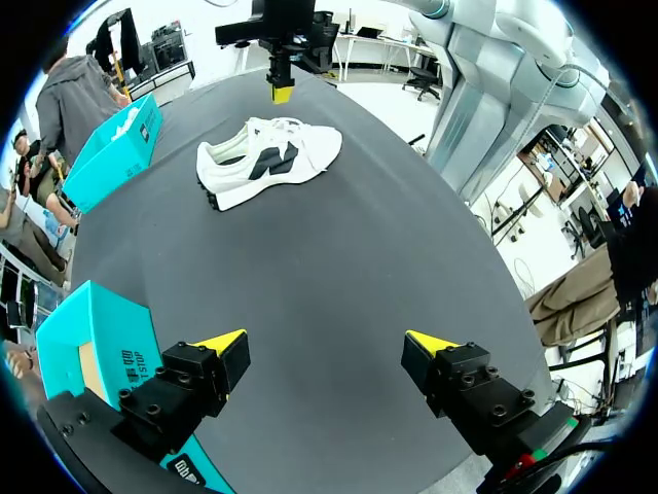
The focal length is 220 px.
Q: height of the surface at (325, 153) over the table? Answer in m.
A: It's 0.035 m up.
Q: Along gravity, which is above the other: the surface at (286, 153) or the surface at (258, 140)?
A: It's the surface at (258, 140).
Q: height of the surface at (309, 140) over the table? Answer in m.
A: It's 0.062 m up.
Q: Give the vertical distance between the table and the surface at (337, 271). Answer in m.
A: Its height is 0.000 m.
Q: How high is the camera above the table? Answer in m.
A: It's 0.301 m up.
